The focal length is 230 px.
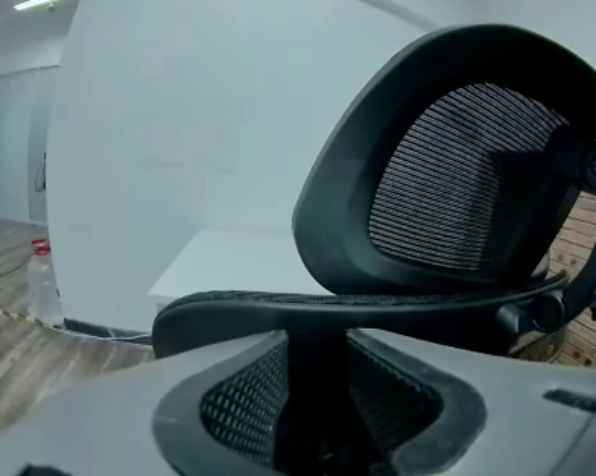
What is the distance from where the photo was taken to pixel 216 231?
104.6 cm

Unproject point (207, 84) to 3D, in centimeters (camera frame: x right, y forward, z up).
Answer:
(-42.7, 89.2, 69.6)

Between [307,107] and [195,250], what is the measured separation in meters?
0.816

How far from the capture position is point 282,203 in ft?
3.665

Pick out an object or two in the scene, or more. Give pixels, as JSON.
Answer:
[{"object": "chair", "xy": [481, 183]}]

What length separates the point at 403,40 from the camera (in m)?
0.951

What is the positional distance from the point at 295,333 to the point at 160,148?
3.793 feet

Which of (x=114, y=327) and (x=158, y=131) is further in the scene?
(x=114, y=327)

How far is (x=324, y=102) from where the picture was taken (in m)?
1.003

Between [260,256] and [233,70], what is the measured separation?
85.3 centimetres

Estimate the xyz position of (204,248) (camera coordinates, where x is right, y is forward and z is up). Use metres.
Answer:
(-0.354, 0.844, -0.043)

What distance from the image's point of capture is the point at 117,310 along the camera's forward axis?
1.132 meters

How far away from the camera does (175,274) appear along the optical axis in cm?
62.9

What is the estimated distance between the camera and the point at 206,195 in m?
1.042

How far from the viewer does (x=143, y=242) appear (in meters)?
1.053

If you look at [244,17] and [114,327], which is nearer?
[244,17]

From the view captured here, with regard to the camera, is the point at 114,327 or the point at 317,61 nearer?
the point at 317,61

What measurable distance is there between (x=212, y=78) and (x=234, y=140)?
0.317 metres
